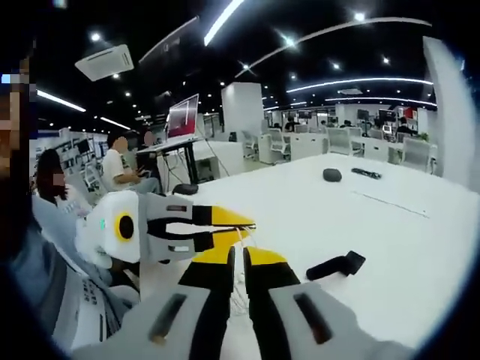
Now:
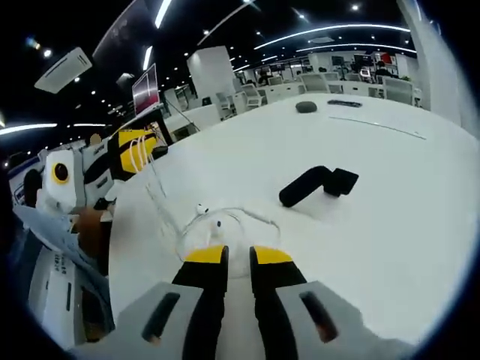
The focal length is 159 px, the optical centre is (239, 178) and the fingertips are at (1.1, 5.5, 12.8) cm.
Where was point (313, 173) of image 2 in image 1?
[333, 262]
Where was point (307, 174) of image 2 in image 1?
[328, 263]
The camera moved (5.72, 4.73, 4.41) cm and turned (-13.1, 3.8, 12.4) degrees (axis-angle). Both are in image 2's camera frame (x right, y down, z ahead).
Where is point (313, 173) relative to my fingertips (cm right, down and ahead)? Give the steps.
In image 1: (333, 262)
Lens distortion: too large to triangulate
Depth by eye ≈ 14.1 cm
Right of the camera ≈ 7.1 cm
Down from the camera ≈ -0.5 cm
From the fingertips = (right, down, depth) - fingertips = (7.1, -0.5, 14.1) - (1.1, 5.5, 12.8) = (6.0, -6.0, 1.3) cm
If I closed now, would that point be between the fingertips? no
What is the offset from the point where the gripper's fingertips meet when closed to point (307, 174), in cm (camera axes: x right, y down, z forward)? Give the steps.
In image 1: (328, 263)
Lens distortion: too large to triangulate
Depth by eye ≈ 14.4 cm
Right of the camera ≈ 6.7 cm
Down from the camera ≈ -0.4 cm
From the fingertips = (right, down, depth) - fingertips = (6.7, -0.4, 14.4) - (1.1, 5.5, 12.8) = (5.6, -5.9, 1.6) cm
If I closed now, would that point be between the fingertips? no
